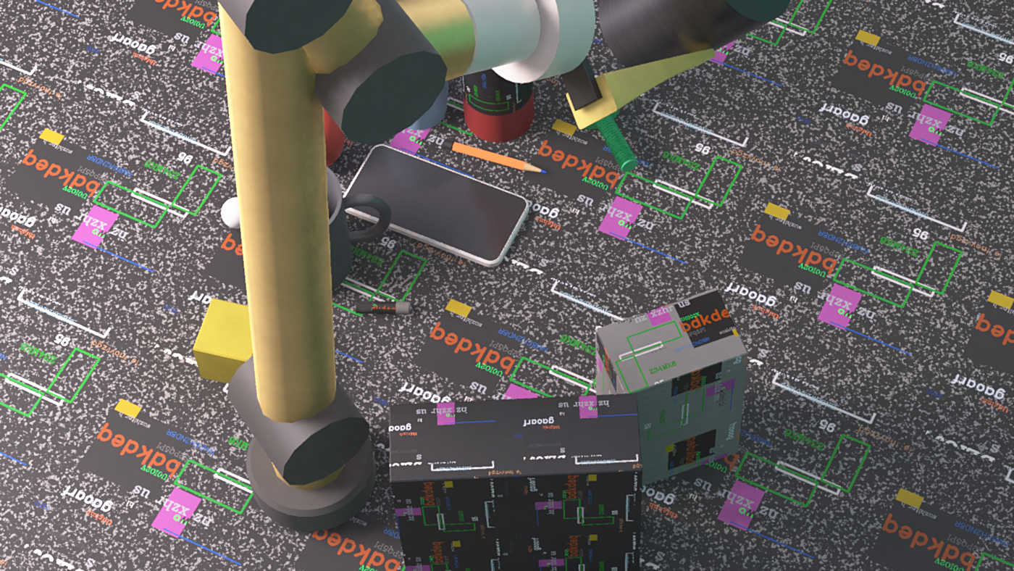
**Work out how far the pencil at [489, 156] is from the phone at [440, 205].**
0.06 meters

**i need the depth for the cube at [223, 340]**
1.89 meters

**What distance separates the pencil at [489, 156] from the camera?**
2.02 meters

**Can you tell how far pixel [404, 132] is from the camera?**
2.04 meters

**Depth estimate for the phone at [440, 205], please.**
1.99 meters

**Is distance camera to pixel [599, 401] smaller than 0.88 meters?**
No

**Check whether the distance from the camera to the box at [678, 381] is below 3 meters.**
Yes

